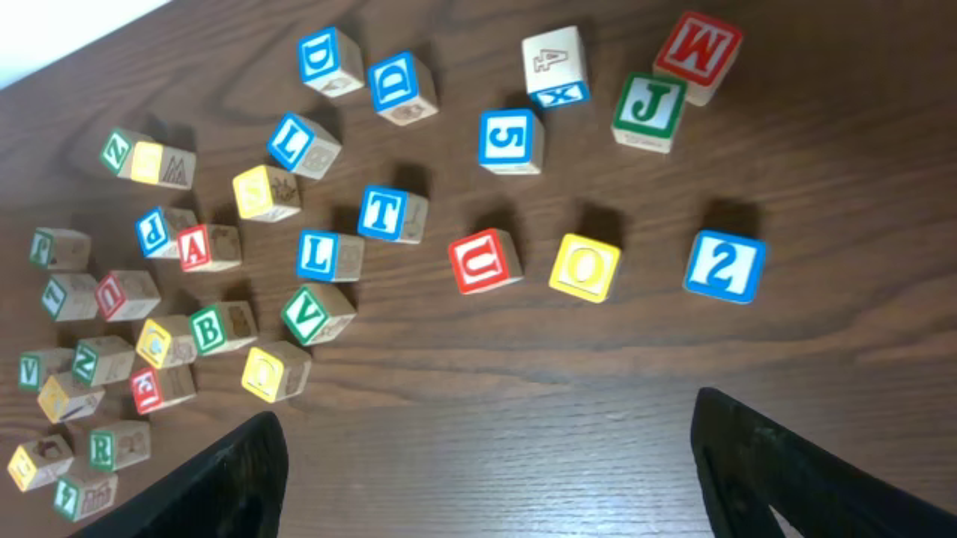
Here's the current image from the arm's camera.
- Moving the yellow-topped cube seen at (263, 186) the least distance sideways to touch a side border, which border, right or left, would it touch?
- Left
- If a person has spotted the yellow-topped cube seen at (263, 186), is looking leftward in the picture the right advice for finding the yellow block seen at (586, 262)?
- No
